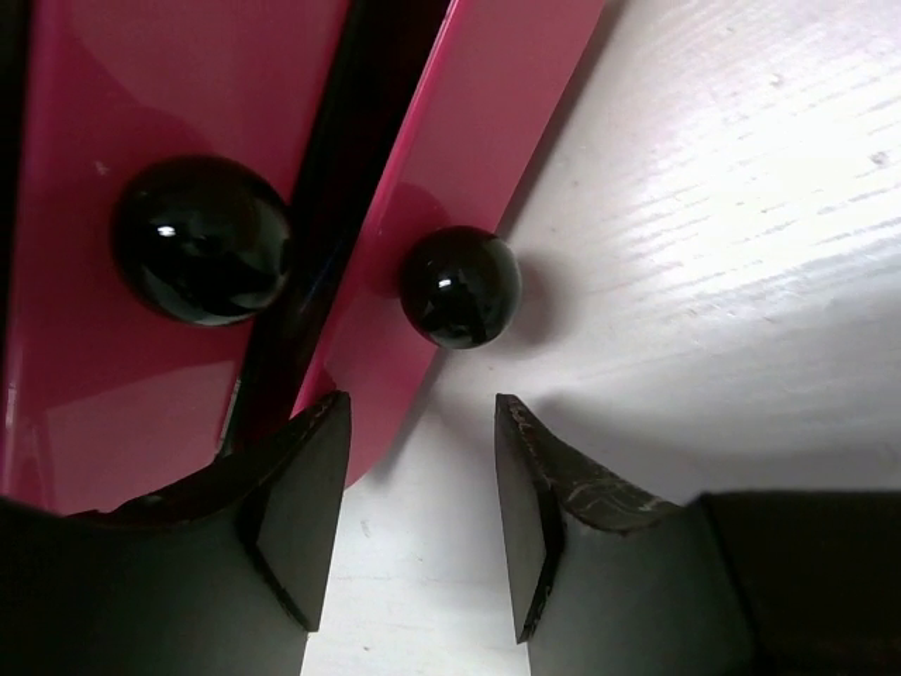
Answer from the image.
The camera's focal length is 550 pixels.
Measured left/right from the fingertips, the round black knob @ 461,286 sits 1.0 cm to the right.
